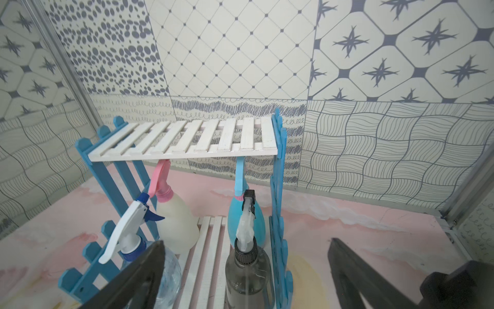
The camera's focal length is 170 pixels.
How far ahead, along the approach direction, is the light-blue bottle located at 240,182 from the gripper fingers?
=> approx. 180 millimeters
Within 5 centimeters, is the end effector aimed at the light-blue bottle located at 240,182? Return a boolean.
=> false
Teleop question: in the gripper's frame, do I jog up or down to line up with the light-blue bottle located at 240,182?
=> down
